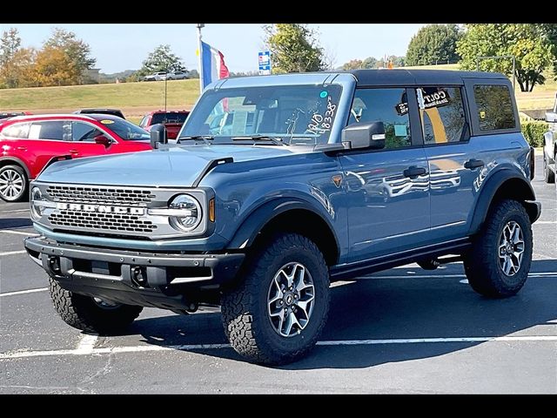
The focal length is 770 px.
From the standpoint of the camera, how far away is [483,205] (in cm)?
678

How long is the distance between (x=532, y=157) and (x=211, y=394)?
14.3ft

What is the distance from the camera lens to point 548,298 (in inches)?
277

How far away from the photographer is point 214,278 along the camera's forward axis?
4.64 meters

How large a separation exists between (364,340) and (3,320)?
10.1 feet

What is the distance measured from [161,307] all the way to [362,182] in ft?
5.72

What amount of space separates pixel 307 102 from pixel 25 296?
11.3ft

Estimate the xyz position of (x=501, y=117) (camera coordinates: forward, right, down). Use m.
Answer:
(7.37, 2.13, -0.87)

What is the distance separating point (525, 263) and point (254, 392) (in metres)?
3.62

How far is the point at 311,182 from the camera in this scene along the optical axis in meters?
5.30

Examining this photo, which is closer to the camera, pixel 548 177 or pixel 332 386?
pixel 332 386

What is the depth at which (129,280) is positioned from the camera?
4.74 m

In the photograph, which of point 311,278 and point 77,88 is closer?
point 311,278

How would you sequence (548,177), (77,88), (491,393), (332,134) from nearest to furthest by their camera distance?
(491,393), (332,134), (548,177), (77,88)

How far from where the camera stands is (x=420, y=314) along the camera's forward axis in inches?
257

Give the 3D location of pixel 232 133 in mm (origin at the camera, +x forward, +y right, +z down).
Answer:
(6074, -359, -591)

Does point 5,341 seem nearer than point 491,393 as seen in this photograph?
No

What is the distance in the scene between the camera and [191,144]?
6211 millimetres

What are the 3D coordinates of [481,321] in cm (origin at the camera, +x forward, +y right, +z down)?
(625, 164, 91)

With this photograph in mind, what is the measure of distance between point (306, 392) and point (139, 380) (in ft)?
3.56

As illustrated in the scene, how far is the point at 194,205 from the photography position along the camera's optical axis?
15.3 ft

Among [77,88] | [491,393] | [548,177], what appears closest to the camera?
[491,393]

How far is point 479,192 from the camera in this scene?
6.77m
